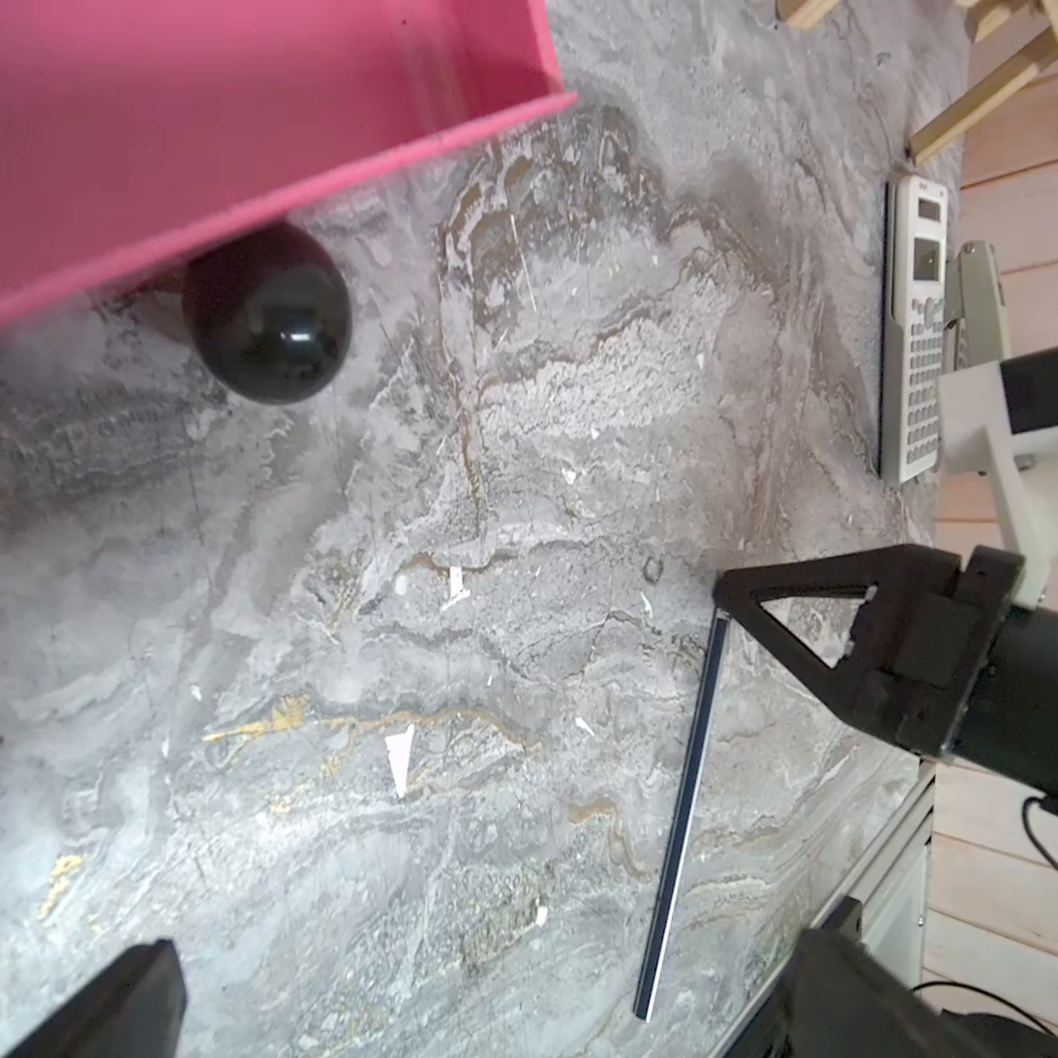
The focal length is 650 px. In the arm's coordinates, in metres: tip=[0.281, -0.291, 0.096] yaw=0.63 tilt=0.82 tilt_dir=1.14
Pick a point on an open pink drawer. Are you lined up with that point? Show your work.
Open pink drawer: pixel (174, 101)
Going straight down, the gripper lands at: (248, 794)
Offset right in the picture ≈ -0.016 m
Offset up in the picture ≈ 0.133 m
Picture right, in the arm's axes = (cos(yaw), sin(yaw)) = (cos(0.63), sin(0.63)) = (0.808, 0.589)
Picture up, in the arm's axes = (-sin(yaw), cos(yaw)) = (-0.589, 0.808)
Move = offset right * picture right + offset up * picture up = -0.016 * (0.808, 0.589) + 0.133 * (-0.589, 0.808) = (-0.091, 0.098) m
New position = tip + move = (0.281, -0.291) + (-0.091, 0.098) = (0.190, -0.193) m
Length of the move = sqrt((-0.091)^2 + 0.098^2) = 0.134 m
Lined up (within 0.02 m)? 0.134 >= 0.02, so no
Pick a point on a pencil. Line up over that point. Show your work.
Pencil: pixel (682, 815)
Going straight down, the gripper lands at: (248, 794)
Offset right in the picture ≈ 0.196 m
Offset up in the picture ≈ -0.062 m
Picture right, in the arm's axes = (cos(yaw), sin(yaw)) = (cos(0.63), sin(0.63)) = (0.808, 0.589)
Picture up, in the arm's axes = (-sin(yaw), cos(yaw)) = (-0.589, 0.808)
Move = offset right * picture right + offset up * picture up = 0.196 * (0.808, 0.589) + (-0.062) * (-0.589, 0.808) = (0.195, 0.065) m
New position = tip + move = (0.281, -0.291) + (0.195, 0.065) = (0.476, -0.226) m
Length of the move = sqrt(0.195^2 + 0.065^2) = 0.206 m
Lined up before the move (within 0.02 m)? 0.206 >= 0.02, so no
